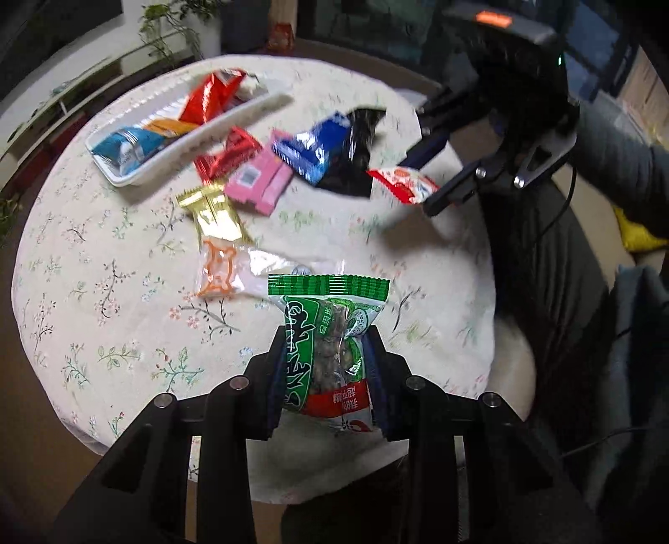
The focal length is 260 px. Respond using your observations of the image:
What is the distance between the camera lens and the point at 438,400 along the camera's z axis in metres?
0.068

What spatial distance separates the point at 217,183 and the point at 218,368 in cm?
16.7

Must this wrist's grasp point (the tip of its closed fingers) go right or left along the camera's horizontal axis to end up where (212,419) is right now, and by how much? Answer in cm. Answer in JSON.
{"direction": "left", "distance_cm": 3.2}

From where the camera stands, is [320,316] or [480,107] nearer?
[320,316]

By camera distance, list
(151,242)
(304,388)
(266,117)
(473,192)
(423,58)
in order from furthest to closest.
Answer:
(423,58)
(266,117)
(151,242)
(473,192)
(304,388)

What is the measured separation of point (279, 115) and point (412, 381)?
0.355 metres

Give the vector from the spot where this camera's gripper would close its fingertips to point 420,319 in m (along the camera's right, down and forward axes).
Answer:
(0.072, 0.003, 0.055)

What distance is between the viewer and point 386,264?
0.696 ft

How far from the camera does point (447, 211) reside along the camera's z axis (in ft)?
0.806

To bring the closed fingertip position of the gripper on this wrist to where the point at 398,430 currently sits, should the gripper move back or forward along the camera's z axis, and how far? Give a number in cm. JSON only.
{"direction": "back", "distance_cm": 6.6}

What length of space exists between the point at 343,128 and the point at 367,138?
3.6 centimetres

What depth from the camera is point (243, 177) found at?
0.735ft

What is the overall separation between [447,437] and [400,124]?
0.366 m

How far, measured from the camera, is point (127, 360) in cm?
15.6

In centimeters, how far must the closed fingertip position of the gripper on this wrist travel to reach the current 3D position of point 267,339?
6.9

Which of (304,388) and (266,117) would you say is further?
(266,117)

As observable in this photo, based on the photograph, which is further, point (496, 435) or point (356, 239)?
point (356, 239)

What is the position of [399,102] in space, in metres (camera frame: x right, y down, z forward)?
(0.124, -0.283, 0.363)

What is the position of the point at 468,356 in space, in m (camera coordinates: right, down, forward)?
(0.115, 0.071, 0.179)

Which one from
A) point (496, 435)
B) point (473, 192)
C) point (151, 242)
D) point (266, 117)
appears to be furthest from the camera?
point (266, 117)

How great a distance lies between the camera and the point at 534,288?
273mm

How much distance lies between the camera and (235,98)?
293 mm

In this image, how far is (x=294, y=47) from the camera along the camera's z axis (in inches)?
66.31

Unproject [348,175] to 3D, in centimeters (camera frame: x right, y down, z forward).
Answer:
(2.1, -9.0, 23.8)

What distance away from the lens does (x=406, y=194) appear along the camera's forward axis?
162mm

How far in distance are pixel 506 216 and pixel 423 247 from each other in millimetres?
170

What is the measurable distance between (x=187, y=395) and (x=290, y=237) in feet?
0.501
